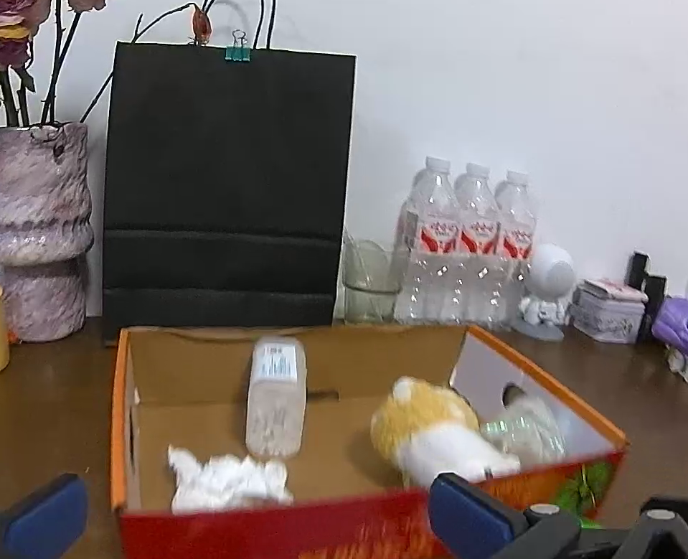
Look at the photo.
[INFO] closer: pixel 685,151 or pixel 328,36: Pixel 328,36
[INFO] point-to-point distance pixel 368,103–pixel 401,484: 474 millimetres
[INFO] range to pixel 410,502: 255 millimetres
[INFO] pixel 394,228 depth value: 720 millimetres
[INFO] pixel 569,39 observed depth: 707 millimetres
[INFO] pixel 401,484 camera range: 367 millimetres
[INFO] pixel 368,103 observed depth: 662 millimetres
[INFO] d(pixel 328,36, pixel 685,151): 676 millimetres
